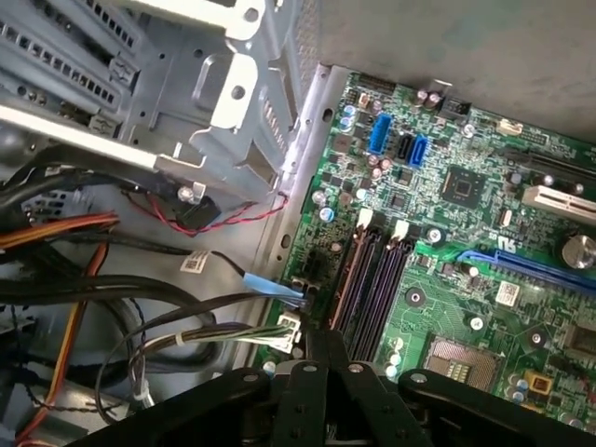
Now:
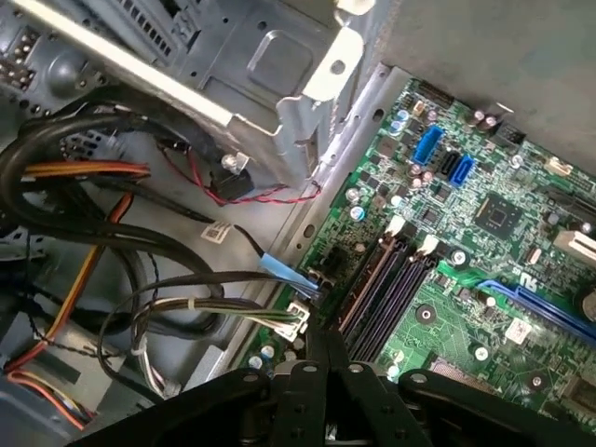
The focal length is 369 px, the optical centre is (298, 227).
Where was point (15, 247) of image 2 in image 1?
[2, 320]
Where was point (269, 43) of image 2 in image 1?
[209, 68]
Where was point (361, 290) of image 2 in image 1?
[343, 288]
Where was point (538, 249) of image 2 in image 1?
[508, 210]
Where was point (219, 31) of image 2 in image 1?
[158, 67]
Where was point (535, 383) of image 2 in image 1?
[535, 340]
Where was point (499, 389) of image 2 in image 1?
[502, 354]
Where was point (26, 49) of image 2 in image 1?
out of view
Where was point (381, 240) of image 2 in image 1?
[355, 235]
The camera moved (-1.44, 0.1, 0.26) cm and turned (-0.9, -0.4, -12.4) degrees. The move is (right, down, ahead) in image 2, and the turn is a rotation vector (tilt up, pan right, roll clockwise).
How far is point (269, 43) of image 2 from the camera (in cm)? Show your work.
Match in image 1: (209, 68)
Lens distortion: small
Corrected for the turn = (209, 68) rotated by (0.9, 0.4, 12.4) degrees = (248, 46)
Disparity in x = 248 - 269 = -21 px
Pixels from centre = 248 - 298 = -50 px
Depth = (focal length * move right - pixels from centre * move ahead) / disparity = (369 * (-1.44) - (-50) * 0.26) / (-21) = (-531.36 - (-13)) / (-21) = -518.36 / (-21) = 24.7 cm
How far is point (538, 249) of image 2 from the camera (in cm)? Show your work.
Match in image 1: (508, 210)
Lens distortion: small
Corrected for the turn = (508, 210) rotated by (0.9, 0.4, 12.4) degrees = (511, 250)
Disparity in x = 511 - 538 = -27 px
Pixels from centre = 511 - 298 = 213 px
Depth = (focal length * move right - pixels from centre * move ahead) / disparity = (369 * (-1.44) - 213 * 0.26) / (-27) = (-531.36 - 55.38) / (-27) = -586.74 / (-27) = 21.7 cm
